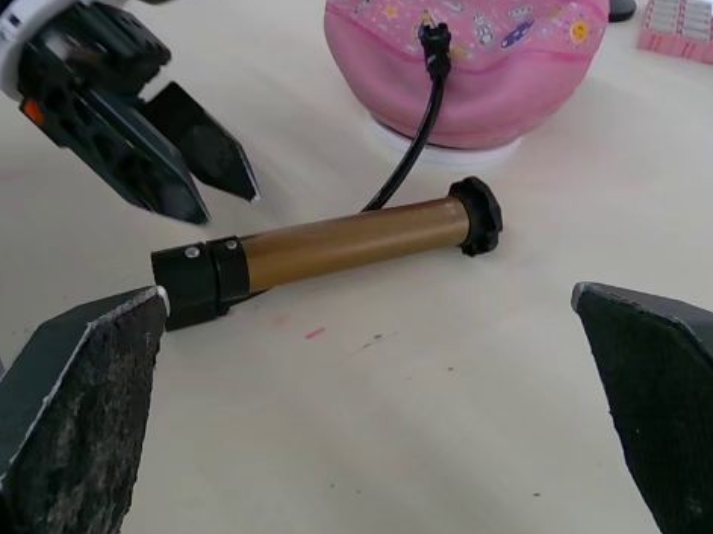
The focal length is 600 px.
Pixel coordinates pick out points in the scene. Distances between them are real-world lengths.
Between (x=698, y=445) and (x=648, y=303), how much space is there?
0.071 feet

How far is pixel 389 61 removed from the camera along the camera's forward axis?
380 millimetres

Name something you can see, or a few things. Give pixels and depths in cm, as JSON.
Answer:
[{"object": "ball", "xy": [497, 44], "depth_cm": 35.8}, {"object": "hose", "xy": [414, 150], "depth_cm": 34.4}]

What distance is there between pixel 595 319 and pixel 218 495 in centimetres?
16.8

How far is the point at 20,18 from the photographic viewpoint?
215 mm

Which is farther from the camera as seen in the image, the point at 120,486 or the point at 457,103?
the point at 457,103

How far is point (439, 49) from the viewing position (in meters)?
0.356

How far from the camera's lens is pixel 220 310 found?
0.278 metres

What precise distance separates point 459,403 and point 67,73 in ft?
0.678

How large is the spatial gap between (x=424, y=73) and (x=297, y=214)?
4.82 inches

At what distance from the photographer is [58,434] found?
2.38 inches

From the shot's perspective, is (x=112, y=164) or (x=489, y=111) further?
(x=489, y=111)

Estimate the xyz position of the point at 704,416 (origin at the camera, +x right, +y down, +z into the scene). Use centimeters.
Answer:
(4.1, 1.7, 7.1)

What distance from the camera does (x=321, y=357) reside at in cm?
27.0

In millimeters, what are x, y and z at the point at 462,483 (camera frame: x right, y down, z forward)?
(40, 83, 230)

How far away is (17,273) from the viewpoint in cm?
28.5

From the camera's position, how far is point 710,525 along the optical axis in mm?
71

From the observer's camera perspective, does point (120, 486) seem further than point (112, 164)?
No
